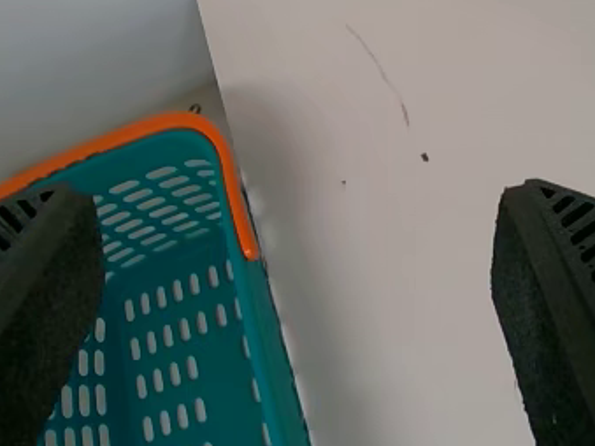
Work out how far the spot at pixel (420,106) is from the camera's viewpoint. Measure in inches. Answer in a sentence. Its depth is about 18.2 inches.
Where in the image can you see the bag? This photo doesn't show any bag.
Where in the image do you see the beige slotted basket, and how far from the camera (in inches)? I can't spot any beige slotted basket.
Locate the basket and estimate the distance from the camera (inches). (162,432), 24.3 inches
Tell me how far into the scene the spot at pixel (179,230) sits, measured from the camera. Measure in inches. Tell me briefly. Maybe 24.5 inches.
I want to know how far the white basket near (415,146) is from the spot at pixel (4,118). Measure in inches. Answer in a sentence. No white basket in view, so I can't say.
